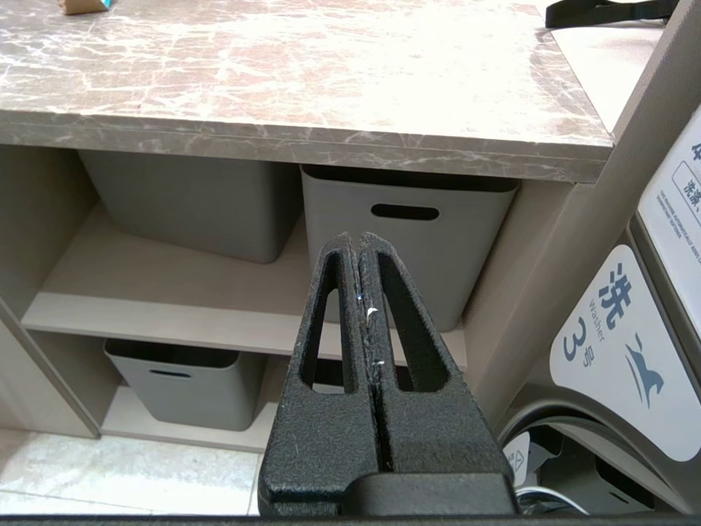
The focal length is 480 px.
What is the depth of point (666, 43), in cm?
32.3
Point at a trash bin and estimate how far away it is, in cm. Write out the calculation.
Location: (193, 382)
Edge pixels: (123, 377), (258, 393)
Apparent size = √((258 - 123)² + (393 - 377)²) = 136 px
True size ≈ 27.3 cm
Distance from the camera = focal length × true size / apparent size = 480 × 27.3 / 136 = 96.4 cm
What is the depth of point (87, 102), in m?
0.43
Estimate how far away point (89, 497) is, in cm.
101.5
